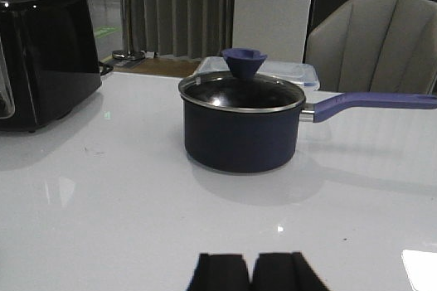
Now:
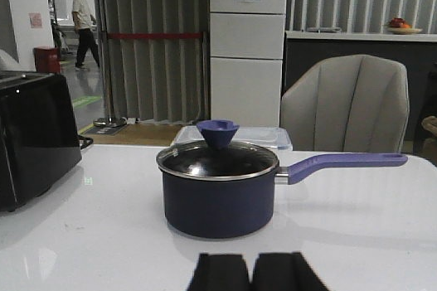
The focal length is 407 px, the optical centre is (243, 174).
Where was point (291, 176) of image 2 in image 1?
[317, 113]
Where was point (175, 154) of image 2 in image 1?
[198, 83]
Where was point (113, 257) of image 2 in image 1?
[132, 183]
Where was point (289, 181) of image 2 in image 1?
[315, 119]
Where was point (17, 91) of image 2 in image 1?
[36, 7]
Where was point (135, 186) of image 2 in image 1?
[155, 116]
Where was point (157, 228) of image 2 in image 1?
[177, 158]
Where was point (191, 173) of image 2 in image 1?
[213, 103]
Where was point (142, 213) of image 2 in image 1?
[161, 143]
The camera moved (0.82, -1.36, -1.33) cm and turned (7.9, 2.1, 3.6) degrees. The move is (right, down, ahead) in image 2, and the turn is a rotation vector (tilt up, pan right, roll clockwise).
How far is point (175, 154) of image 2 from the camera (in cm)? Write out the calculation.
Match in image 1: (198, 83)
Lens distortion: small
Without the rotation = (198, 83) rotated by (-7.9, -2.1, -3.6) degrees = (180, 144)
Shift in y = 144 - 154 = -10 px
Pixels from centre = 144 - 174 = -30 px
Depth = (focal length × move down - pixels from centre × move ahead) / shift = (407 × (-1.36) - (-30) × (-1.33)) / (-10) = (-553.52 - 39.9) / (-10) = -593.42 / (-10) = 59.3 cm
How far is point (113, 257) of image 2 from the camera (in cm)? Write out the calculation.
Match in image 1: (132, 183)
Lens distortion: small
Without the rotation = (132, 183) rotated by (-7.9, -2.1, -3.6) degrees = (117, 248)
Shift in y = 248 - 257 = -9 px, too small to triangulate
Depth ≈ 50.2 cm
